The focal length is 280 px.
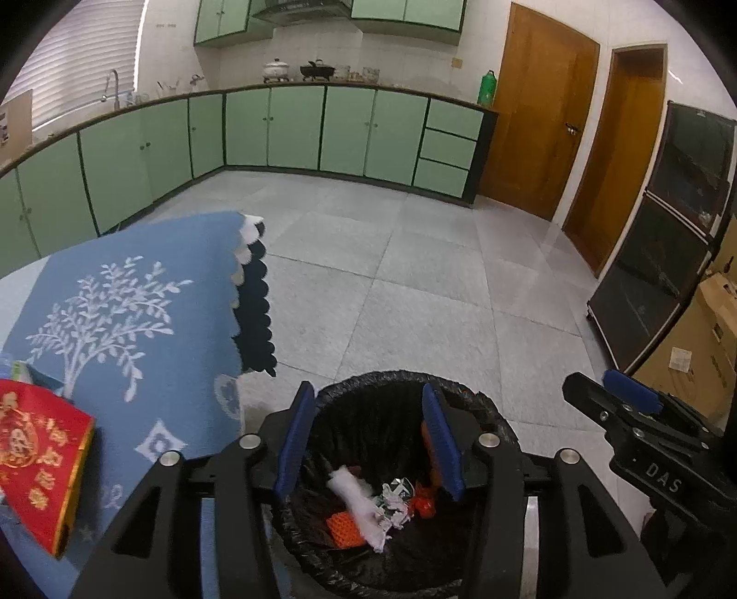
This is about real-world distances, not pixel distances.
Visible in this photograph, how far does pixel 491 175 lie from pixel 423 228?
1219 millimetres

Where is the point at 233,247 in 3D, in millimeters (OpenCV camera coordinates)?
(-138, -68, 259)

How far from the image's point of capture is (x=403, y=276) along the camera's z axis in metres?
1.110

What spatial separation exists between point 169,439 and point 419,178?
6.614ft

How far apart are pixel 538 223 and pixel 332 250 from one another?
6.065 feet

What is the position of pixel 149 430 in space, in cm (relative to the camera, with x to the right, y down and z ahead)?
(-12.1, 6.4, 11.0)

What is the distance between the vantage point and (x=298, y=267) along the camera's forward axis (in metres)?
1.070

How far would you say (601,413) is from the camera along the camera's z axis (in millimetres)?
98

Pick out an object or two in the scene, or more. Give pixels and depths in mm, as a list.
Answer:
- blue tablecloth (138, 323): 160 mm
- white crumpled tissue (359, 507): 393 mm
- black-lined trash bin (483, 410): 373 mm

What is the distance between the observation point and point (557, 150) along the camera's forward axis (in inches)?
68.03

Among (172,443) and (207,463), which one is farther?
(172,443)

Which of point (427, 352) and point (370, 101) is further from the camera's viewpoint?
point (370, 101)

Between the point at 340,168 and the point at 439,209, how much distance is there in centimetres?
78.5

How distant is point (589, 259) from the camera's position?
162.9 centimetres

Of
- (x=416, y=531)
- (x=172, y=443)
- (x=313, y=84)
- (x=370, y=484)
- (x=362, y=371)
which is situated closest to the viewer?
(x=172, y=443)

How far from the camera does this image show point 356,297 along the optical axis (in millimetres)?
981

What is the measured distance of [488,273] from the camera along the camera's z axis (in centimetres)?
122.0

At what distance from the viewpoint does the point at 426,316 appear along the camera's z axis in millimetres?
953
